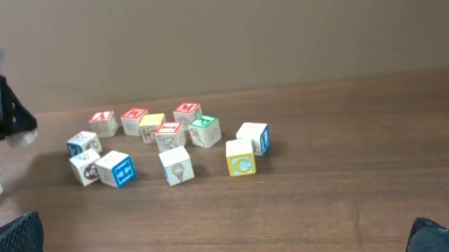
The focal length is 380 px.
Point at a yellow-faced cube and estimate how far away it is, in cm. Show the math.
Location: (240, 155)
Edges: (237, 139), (243, 175)
Span in pixels = √((243 - 237)² + (175 - 139)²) = 36 px
Actual span ≈ 4.1 cm
Depth = focal length × actual span / span in pixels = 380 × 4.1 / 36 = 43.3 cm
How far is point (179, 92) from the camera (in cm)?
65.6
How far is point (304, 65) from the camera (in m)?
0.613
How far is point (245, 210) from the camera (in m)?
0.377
